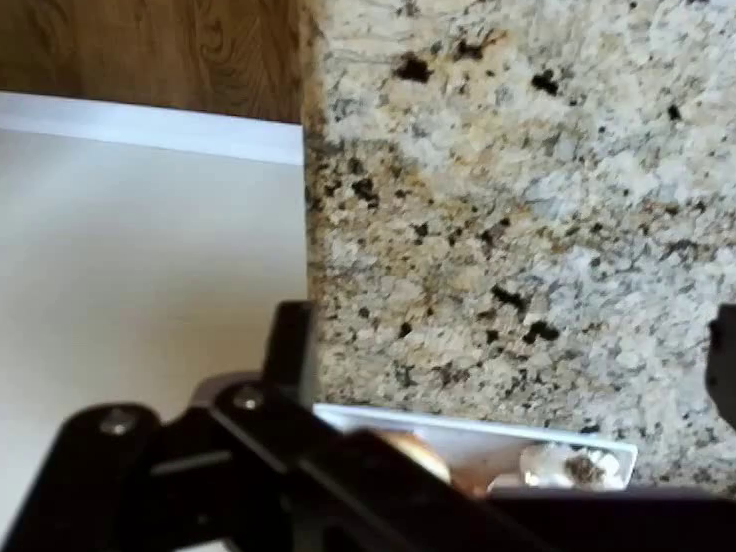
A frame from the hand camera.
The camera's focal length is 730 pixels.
### Please tell me the depth of the worktop at column 584, row 160 as seen from the camera.
463 mm

### From the camera, how far is the spot at pixel column 722, row 47?
404 mm

### For this image, is the spot at pixel column 180, row 72 less than 1100 mm away from the camera? Answer yes or no.
no

### Compared with the spot at pixel column 683, row 277, is the spot at pixel column 106, row 421 closer to the camera? Answer yes or no.
yes

### Seen from the camera, which is farther off, the spot at pixel column 50, row 8 or the spot at pixel column 289, row 500?
the spot at pixel column 50, row 8

